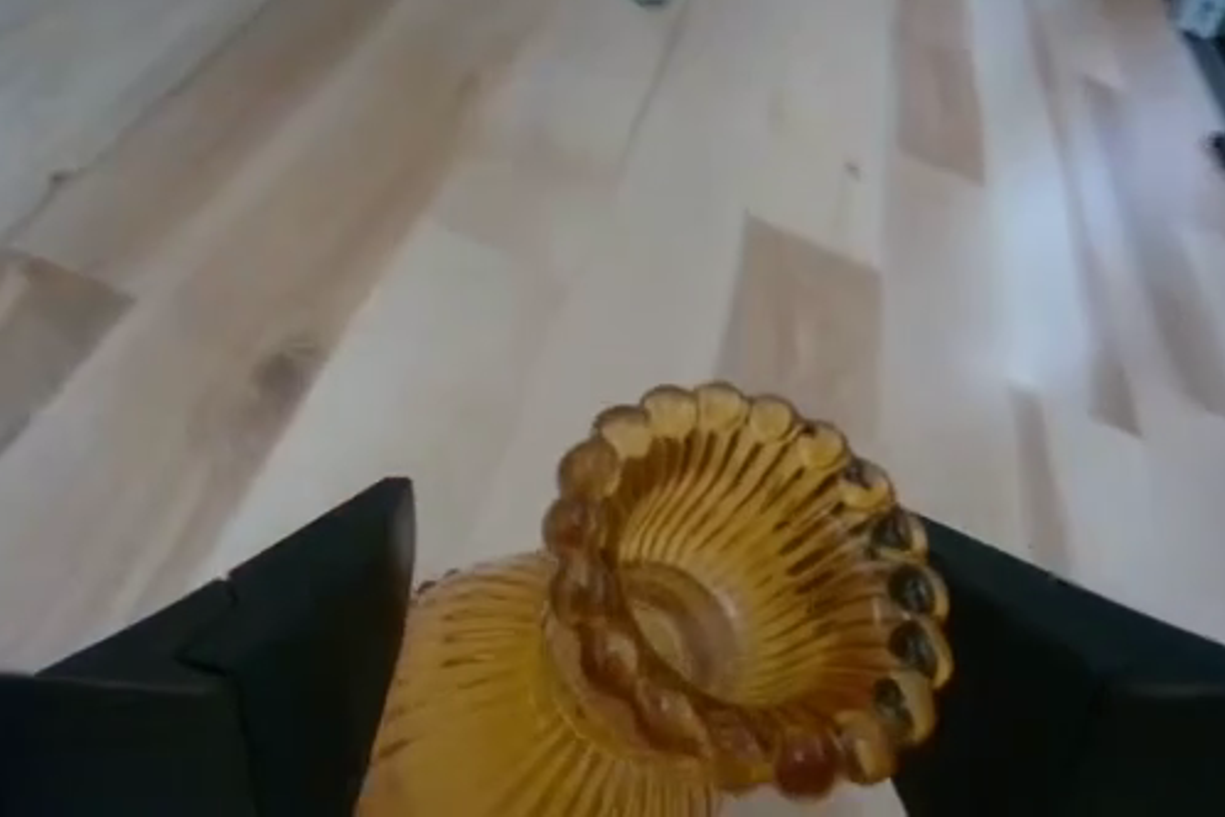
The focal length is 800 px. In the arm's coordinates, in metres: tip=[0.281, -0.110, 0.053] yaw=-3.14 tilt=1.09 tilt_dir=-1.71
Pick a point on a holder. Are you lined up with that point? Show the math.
Holder: at (697, 621)
Spot straight below the gripper: (615, 521)
Error right in the picture ≈ 0.004 m
Error up in the picture ≈ -0.019 m
Picture right, in the arm's axes = (cos(yaw), sin(yaw)) = (cos(-3.14), sin(-3.14)) = (-1.000, -0.002)
Picture up, in the arm's axes = (-sin(yaw), cos(yaw)) = (0.002, -1.000)
Move = error right · picture right + error up · picture up = 0.004 · (-1.000, -0.002) + (-0.019) · (0.002, -1.000) = (-0.004, 0.019) m
New position = tip + move = (0.281, -0.110) + (-0.004, 0.019) = (0.277, -0.091) m
Distance to move = √((-0.004)² + 0.019²) = 0.019 m
Lined up (within 0.02 m)? 0.019 < 0.02, so yes
